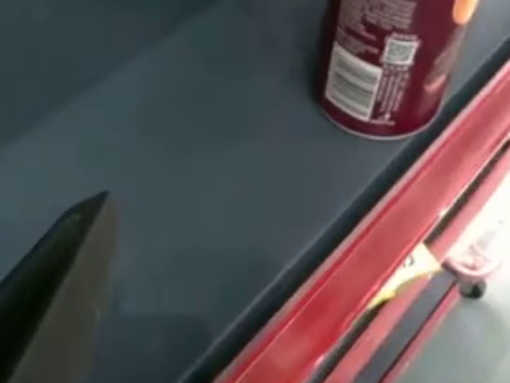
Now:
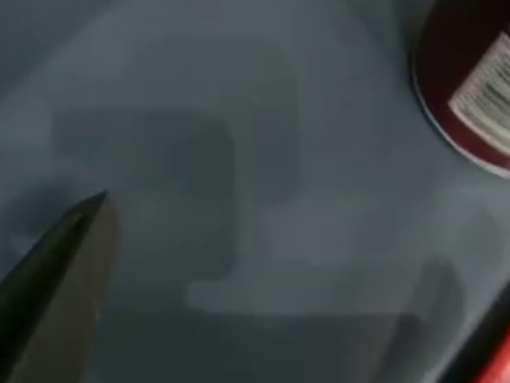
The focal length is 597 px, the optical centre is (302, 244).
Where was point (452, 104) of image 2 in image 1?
[327, 95]
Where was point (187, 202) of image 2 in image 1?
[173, 140]
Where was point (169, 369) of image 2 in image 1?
[157, 218]
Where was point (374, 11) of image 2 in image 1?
[286, 53]
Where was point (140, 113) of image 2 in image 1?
[150, 99]
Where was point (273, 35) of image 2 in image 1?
[227, 64]
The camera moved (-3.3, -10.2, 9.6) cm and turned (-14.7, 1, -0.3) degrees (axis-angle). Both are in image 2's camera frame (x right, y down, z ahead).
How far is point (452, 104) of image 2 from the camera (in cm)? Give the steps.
In image 1: (327, 95)
Lens distortion: small
Corrected for the turn = (327, 95) rotated by (14.7, -1, 0.3) degrees = (320, -83)
Shift in y = -83 - 104 = -187 px
Pixels from centre = -83 - 244 = -327 px
Depth = (focal length × move down - pixels from centre × move ahead) / shift = (597 × (-10.2) - (-327) × 9.6) / (-187) = (-6089.4 - (-3139.2)) / (-187) = -2950.2 / (-187) = 15.8 cm
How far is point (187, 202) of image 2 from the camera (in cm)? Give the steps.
In image 1: (173, 140)
Lens distortion: small
Corrected for the turn = (173, 140) rotated by (14.7, -1, 0.3) degrees = (152, -31)
Shift in y = -31 - 202 = -233 px
Pixels from centre = -31 - 244 = -275 px
Depth = (focal length × move down - pixels from centre × move ahead) / shift = (597 × (-10.2) - (-275) × 9.6) / (-233) = (-6089.4 - (-2640)) / (-233) = -3449.4 / (-233) = 14.8 cm
